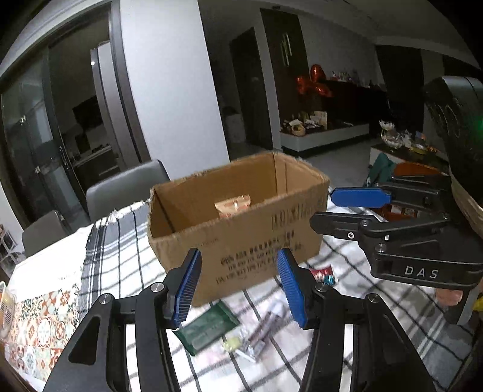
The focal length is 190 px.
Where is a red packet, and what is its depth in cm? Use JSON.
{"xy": [324, 274], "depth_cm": 25.0}
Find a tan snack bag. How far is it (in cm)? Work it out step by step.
Pixel: (232, 205)
Endpoints: (218, 211), (250, 201)
Size in pixels = √((250 − 218)² + (211 − 201)²) = 34 px
Physical size ≈ 6.4 cm
Distance = focal length × physical size / size in pixels = 190 × 6.4 / 34 = 35.8 cm
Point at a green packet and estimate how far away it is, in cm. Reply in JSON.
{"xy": [208, 327], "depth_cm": 21.7}
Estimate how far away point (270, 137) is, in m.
2.788
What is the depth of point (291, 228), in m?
0.232
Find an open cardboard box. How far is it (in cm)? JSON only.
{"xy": [241, 238], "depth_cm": 20.9}
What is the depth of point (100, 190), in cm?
57.7
